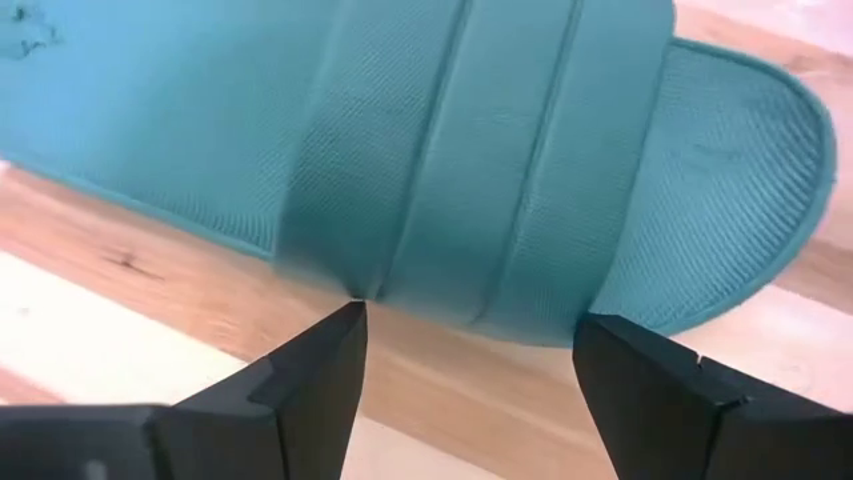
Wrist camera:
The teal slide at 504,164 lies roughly 0.039 metres from the fingertips.
